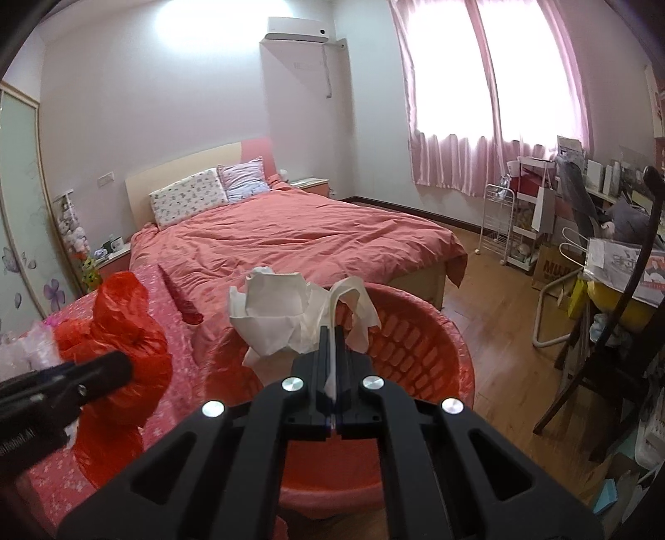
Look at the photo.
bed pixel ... x=291, y=237
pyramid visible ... 0
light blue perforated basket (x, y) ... Not in the image
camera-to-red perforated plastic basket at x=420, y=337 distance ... 0.292 m
